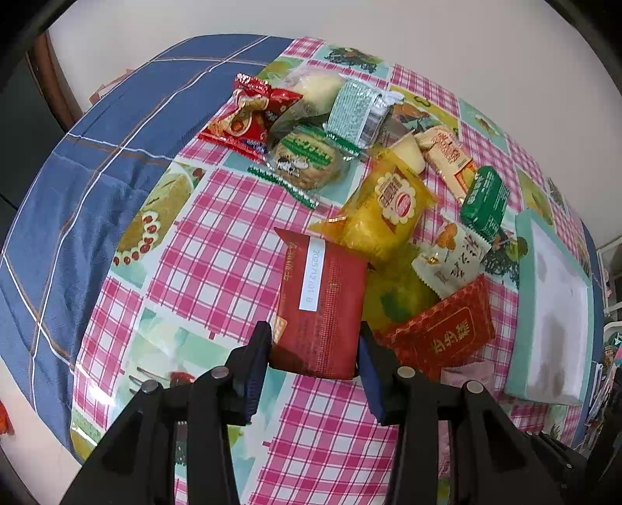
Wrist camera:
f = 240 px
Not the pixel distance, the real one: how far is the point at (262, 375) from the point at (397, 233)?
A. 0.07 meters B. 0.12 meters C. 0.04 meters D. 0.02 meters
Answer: B. 0.12 meters
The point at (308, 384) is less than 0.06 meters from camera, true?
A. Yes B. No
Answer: B. No
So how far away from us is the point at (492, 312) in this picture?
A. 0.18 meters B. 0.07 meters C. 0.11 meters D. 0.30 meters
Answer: A. 0.18 meters
